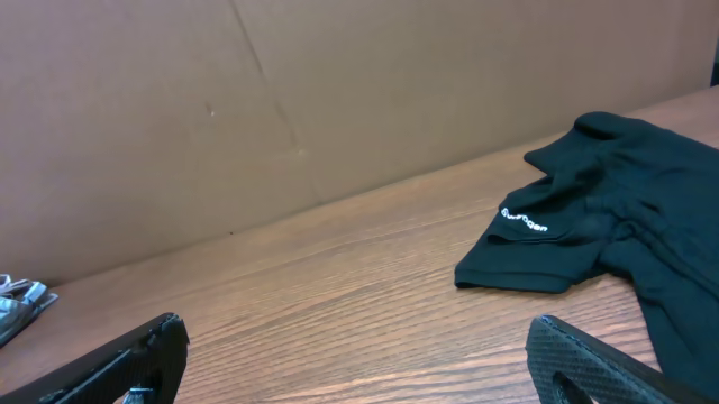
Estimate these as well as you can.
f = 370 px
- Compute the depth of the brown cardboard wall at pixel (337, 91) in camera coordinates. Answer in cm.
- About 55.9 centimetres from the camera.
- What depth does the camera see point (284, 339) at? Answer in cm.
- Roughly 38.0 centimetres from the viewpoint.
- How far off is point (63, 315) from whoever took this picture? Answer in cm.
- Looks like 61.9 centimetres.
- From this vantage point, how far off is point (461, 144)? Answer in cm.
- 61.0 centimetres.
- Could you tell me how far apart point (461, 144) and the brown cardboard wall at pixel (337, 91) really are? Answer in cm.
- That's roughly 22.3 centimetres.
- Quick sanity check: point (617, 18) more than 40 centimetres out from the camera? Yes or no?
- Yes
